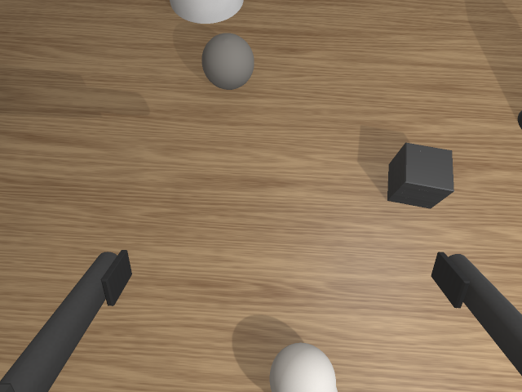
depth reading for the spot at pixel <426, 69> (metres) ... 0.356
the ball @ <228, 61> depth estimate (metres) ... 0.296
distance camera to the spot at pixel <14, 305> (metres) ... 0.248
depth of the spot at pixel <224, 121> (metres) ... 0.323
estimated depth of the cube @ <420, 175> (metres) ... 0.257
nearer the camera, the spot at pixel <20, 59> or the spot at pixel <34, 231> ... spot at pixel <34, 231>
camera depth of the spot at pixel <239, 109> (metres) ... 0.329
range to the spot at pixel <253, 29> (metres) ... 0.377
